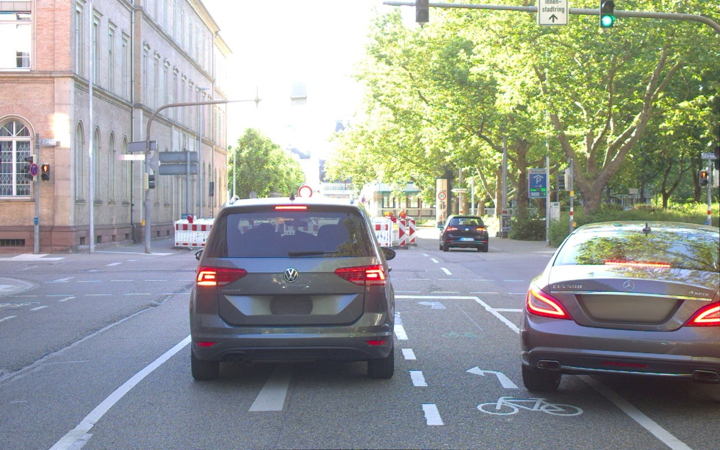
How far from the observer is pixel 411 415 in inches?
374

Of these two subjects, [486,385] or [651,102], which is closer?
[486,385]

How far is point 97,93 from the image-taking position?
149 feet

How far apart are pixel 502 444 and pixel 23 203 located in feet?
121

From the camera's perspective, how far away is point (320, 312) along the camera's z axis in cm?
1061

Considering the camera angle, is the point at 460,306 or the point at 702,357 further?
the point at 460,306

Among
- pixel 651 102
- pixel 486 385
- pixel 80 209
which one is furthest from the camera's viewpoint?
pixel 651 102

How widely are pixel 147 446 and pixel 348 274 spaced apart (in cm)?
274

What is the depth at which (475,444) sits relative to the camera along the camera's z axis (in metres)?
8.42

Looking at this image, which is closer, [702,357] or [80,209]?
[702,357]

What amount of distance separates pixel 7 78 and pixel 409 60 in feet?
101

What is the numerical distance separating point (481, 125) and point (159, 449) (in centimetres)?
6104

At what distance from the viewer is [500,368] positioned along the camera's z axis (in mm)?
12295

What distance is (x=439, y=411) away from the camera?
974cm

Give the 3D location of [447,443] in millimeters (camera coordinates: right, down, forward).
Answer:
(590, 1447, 8400)

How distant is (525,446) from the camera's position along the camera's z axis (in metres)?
8.25

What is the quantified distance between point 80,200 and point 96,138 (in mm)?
3423

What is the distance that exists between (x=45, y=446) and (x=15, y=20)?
36913 millimetres

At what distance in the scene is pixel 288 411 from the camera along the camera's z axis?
31.6 ft

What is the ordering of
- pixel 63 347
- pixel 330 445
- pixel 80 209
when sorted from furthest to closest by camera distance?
pixel 80 209
pixel 63 347
pixel 330 445

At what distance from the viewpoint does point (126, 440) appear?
863 cm

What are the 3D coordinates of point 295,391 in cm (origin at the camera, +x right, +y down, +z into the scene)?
(-52, 141, 1066)

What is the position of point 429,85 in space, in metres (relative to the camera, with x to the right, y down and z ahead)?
(3.94, -7.31, 70.14)
